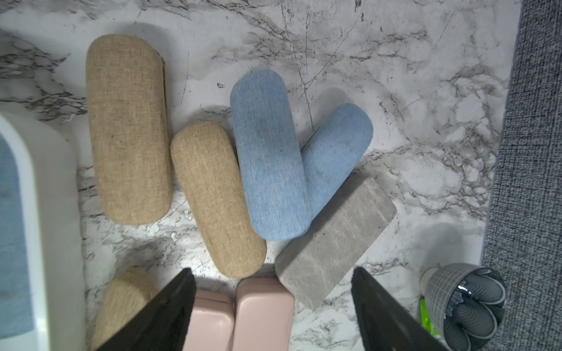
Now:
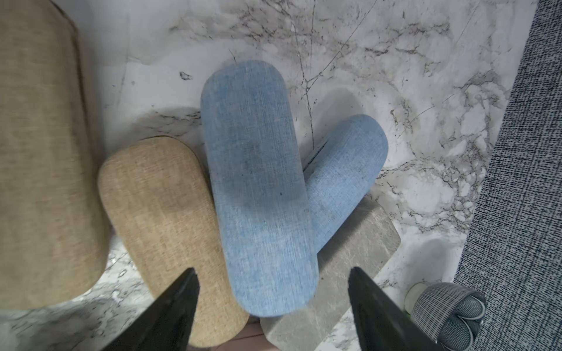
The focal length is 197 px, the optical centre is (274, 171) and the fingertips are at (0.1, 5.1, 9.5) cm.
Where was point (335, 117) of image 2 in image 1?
[329, 109]
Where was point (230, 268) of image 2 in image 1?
[248, 204]
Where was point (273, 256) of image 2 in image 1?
[276, 193]
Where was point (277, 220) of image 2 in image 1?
[278, 168]
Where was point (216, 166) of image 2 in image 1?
[239, 136]
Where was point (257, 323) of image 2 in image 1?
[273, 270]
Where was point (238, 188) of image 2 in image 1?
[253, 148]
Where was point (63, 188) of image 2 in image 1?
[154, 146]
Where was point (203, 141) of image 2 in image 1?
[231, 126]
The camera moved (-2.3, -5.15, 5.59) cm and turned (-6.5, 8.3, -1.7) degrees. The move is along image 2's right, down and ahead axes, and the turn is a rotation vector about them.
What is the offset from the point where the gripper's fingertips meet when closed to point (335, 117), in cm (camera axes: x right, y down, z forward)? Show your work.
Match in image 1: (329, 109)
Lens distortion: small
With the camera's turn undone = (329, 109) rotated by (6.5, -8.3, 1.7) degrees = (303, 87)
Disparity in x = 303 - 335 = -32 px
Pixels from centre = 303 - 274 = 29 px
Depth = (focal length × move right - pixels from centre × move ahead) / disparity = (197 × (-2.3) - 29 × 5.59) / (-32) = (-453.1 - 162.11) / (-32) = -615.21 / (-32) = 19.2 cm
Right of the camera ≈ 5.9 cm
Down from the camera ≈ -4.9 cm
From the fingertips = (right, down, depth) - fingertips = (5.9, -4.9, 19.2) - (0.1, 5.1, 9.5) = (5.8, -10.0, 9.7) cm
If I closed now, would that point be between the fingertips? no
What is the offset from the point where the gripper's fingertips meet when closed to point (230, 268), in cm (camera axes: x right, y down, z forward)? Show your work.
Match in image 1: (248, 204)
Lens distortion: small
With the camera's turn undone = (248, 204) rotated by (6.5, -8.3, 1.7) degrees = (218, 181)
Disparity in y = 181 - 268 = -87 px
Pixels from centre = 181 - 171 = 10 px
Depth = (focal length × move down - pixels from centre × move ahead) / disparity = (197 × (-5.15) - 10 × 5.59) / (-87) = (-1014.55 - 55.9) / (-87) = -1070.45 / (-87) = 12.3 cm
Right of the camera ≈ -2.8 cm
Down from the camera ≈ 5.7 cm
From the fingertips = (right, down, depth) - fingertips = (-2.8, 5.7, 12.3) - (0.1, 5.1, 9.5) = (-2.9, 0.6, 2.8) cm
If I closed now, would that point be between the fingertips? no
